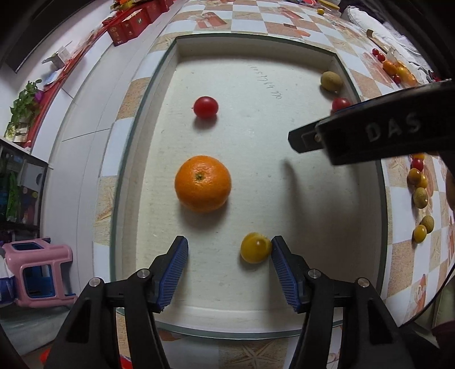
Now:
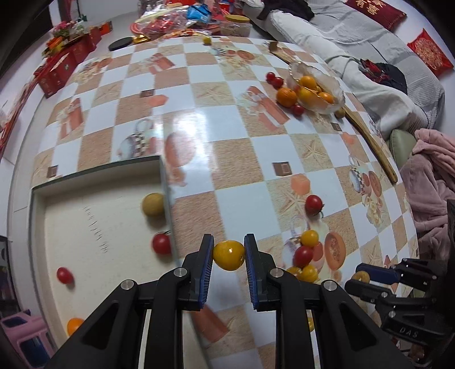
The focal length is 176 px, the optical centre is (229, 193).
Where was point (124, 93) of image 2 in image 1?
[266, 19]
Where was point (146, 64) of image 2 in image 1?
[277, 10]
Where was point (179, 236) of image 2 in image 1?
hidden
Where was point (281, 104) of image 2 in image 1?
[386, 71]
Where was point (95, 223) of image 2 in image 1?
[264, 77]
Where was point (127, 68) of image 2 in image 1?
[257, 7]
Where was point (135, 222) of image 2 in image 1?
[310, 88]
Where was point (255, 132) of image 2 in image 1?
[376, 78]
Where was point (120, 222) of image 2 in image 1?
[294, 83]
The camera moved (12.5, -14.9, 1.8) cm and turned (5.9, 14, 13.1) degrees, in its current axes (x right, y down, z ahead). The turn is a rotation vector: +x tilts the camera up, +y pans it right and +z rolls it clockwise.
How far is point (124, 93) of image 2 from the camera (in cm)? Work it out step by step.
In image 1: (266, 19)
Lens distortion: too large to triangulate
Estimated depth ≈ 23.1 cm
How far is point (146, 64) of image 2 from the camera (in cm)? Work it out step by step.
In image 1: (277, 10)
Lens distortion: too large to triangulate
Estimated depth ≈ 26.3 cm
